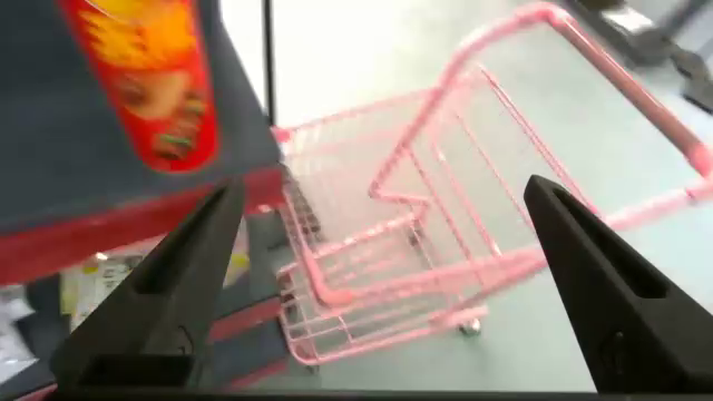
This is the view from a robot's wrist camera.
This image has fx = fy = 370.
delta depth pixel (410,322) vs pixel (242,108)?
804 millimetres
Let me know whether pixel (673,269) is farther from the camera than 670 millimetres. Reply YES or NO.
YES
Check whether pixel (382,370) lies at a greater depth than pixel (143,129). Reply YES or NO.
YES
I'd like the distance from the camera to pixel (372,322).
1147 millimetres
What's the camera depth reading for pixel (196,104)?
251 millimetres
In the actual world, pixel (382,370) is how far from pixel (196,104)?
1051 millimetres
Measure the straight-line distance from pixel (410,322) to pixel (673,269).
1087 millimetres
